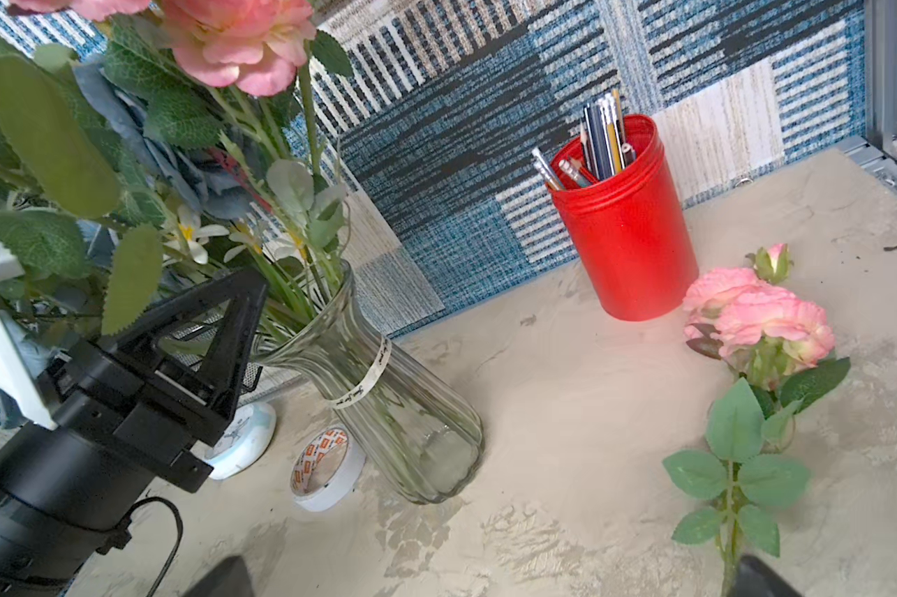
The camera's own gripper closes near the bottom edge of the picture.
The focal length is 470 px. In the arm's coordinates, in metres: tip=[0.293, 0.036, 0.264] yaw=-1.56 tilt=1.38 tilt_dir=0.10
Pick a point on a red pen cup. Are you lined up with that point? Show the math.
Red pen cup: at (623, 220)
Spot straight below the gripper: below the picture
Error right in the picture: about 0.047 m
Error up in the picture: about 0.331 m
Picture right, in the arm's axes = (cos(yaw), sin(yaw)) = (cos(-1.56), sin(-1.56)) = (0.011, -1.000)
Picture up, in the arm's axes = (-sin(yaw), cos(yaw)) = (1.000, 0.011)
Move = error right * picture right + error up * picture up = 0.047 * (0.011, -1.000) + 0.331 * (1.000, 0.011) = (0.332, -0.043) m
Target = tip + move = (0.293, 0.036) + (0.332, -0.043) = (0.625, -0.007) m
Length of the move = sqrt(0.332^2 + (-0.043)^2) = 0.335 m
Lined up (within 0.02 m)? 0.335 >= 0.02, so no
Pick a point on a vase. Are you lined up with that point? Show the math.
Vase: at (414, 427)
Spot straight below the gripper: below the picture
Error right in the picture: about -0.170 m
Error up in the picture: about 0.219 m
Picture right, in the arm's axes = (cos(yaw), sin(yaw)) = (cos(-1.56), sin(-1.56)) = (0.011, -1.000)
Picture up, in the arm's axes = (-sin(yaw), cos(yaw)) = (1.000, 0.011)
Move = error right * picture right + error up * picture up = -0.170 * (0.011, -1.000) + 0.219 * (1.000, 0.011) = (0.217, 0.172) m
Target = tip + move = (0.293, 0.036) + (0.217, 0.172) = (0.510, 0.208) m
Length of the move = sqrt(0.217^2 + 0.172^2) = 0.277 m
Lined up (within 0.02 m)? 0.277 >= 0.02, so no
